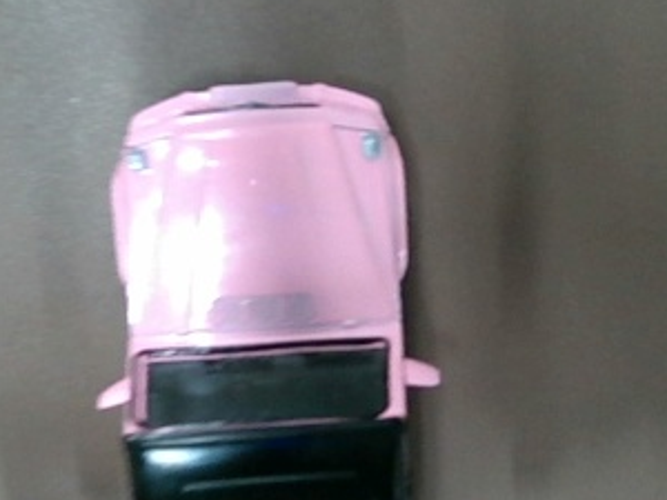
How far from the camera would you say the spot at pixel (501, 61) is?
(A) 7.8 cm
(B) 16.3 cm
(B)
Need depth of the spot at pixel (459, 281) from the camera.
(A) 25.7 cm
(B) 17.1 cm
(B)
Tell me how far into the scene the spot at pixel (54, 450) sits, measured from the camera.
(A) 17.3 cm
(B) 30.1 cm
(C) 5.8 cm
(D) 10.0 cm
(A)
The spot at pixel (63, 72) closer than 40 cm to the lens?
(A) No
(B) Yes
(B)
Estimate how far the spot at pixel (501, 61) lies from the spot at pixel (496, 492) in the physical scene.
(A) 8.7 cm
(B) 15.4 cm
(C) 27.3 cm
(A)
The spot at pixel (72, 3) closer than 40 cm to the lens?
(A) No
(B) Yes
(B)
